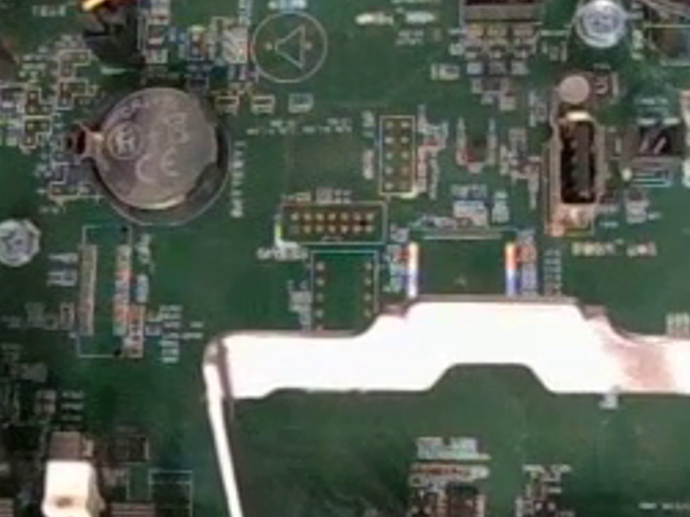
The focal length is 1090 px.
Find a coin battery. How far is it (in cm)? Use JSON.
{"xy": [155, 147], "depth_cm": 17.3}
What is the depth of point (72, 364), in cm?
17.5
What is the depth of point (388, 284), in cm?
17.1
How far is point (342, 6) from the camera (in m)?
0.18
